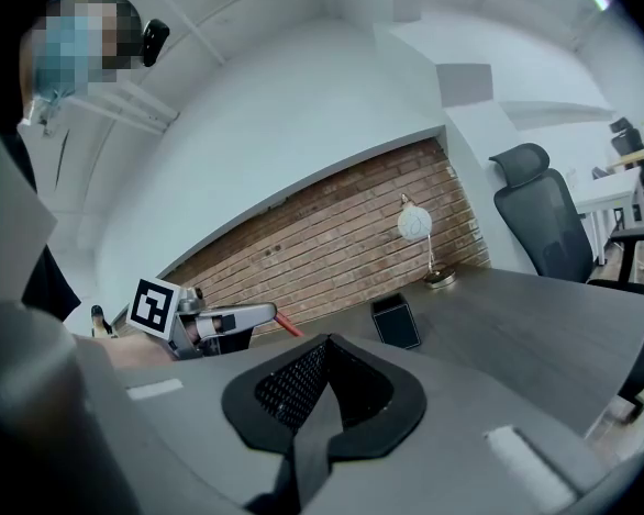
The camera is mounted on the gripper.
Question: The point at x=189, y=323 to the pen holder at x=396, y=321, how far? Answer in cm. Leave out the unit.
Answer: 37.9

Question: The point at x=476, y=247 to the point at x=377, y=129, how far? Answer in cm. Leave out the unit.
Answer: 78.1

Question: The point at x=285, y=226 to the point at x=436, y=226, how far? Answer in cm. Leave out the unit.
Answer: 80.1

Question: The point at x=230, y=239 to the point at x=398, y=293, how far? Answer in cm. Leave out the unit.
Answer: 99.9

Question: The point at x=230, y=239 further away than the pen holder at x=396, y=321? Write 1 for yes and 0 for no.
Answer: 1

Question: Looking at this photo, what's the depth of the point at x=476, y=247? Answer in cm. Leave out the unit.
Answer: 66.7

Question: So how far away from us is the point at x=436, y=226 in this picture? Answer in cm. Leave out the unit.
Answer: 71.9

